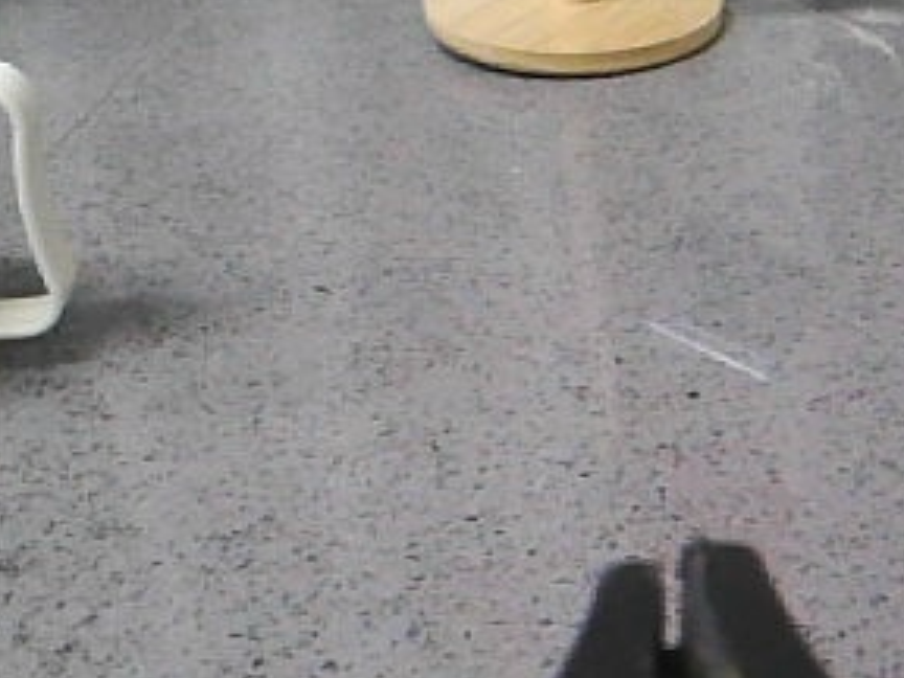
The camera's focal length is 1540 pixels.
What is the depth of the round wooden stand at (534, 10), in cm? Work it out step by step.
Real size ≈ 12.4 cm
Endpoints: (425, 10), (723, 10)
Size in the image = 723 − 425 = 298 px
Distance from the camera = focal length × real size ÷ size in the image = 1540 × 12.4 ÷ 298 = 64.1 cm
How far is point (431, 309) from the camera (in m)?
0.45
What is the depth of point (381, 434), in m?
0.39
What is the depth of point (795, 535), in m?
0.35
